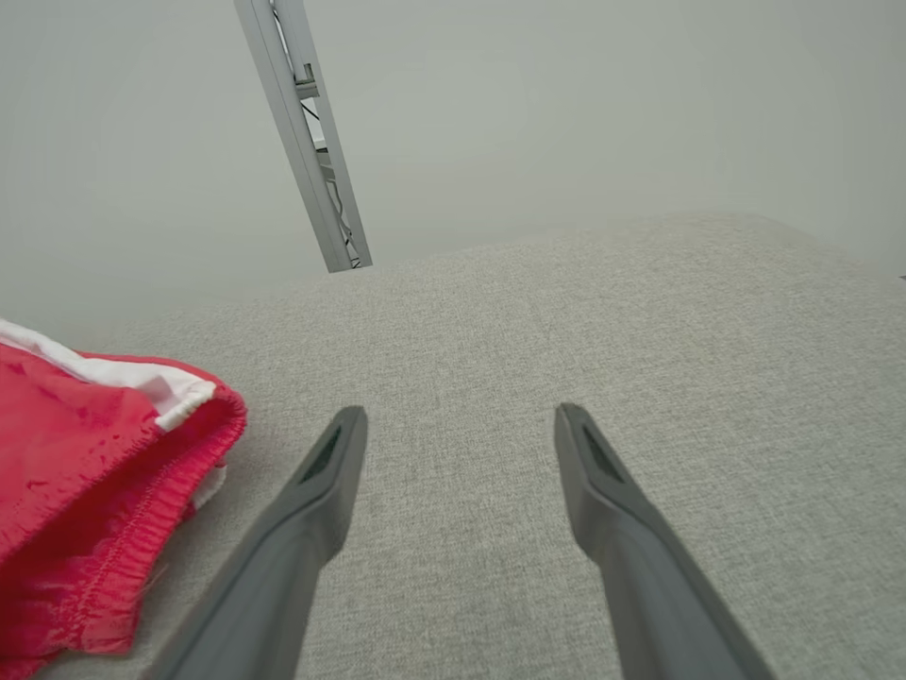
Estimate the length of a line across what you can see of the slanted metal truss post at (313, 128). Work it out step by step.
Real size ≈ 7.1 cm
Edges: (280, 138), (335, 123)
Size in the image = √((335 - 280)² + (138 - 123)²) = 57 px
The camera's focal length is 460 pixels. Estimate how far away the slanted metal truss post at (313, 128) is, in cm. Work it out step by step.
Distance = focal length × real size / size in the image = 460 × 7.1 / 57 = 57.3 cm
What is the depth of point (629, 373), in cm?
22.6
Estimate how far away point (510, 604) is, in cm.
14.7
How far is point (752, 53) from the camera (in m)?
0.571
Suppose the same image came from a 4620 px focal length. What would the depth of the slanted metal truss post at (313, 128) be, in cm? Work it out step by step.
Distance = focal length × real size / size in the image = 4620 × 7.1 / 57 = 575.5 cm
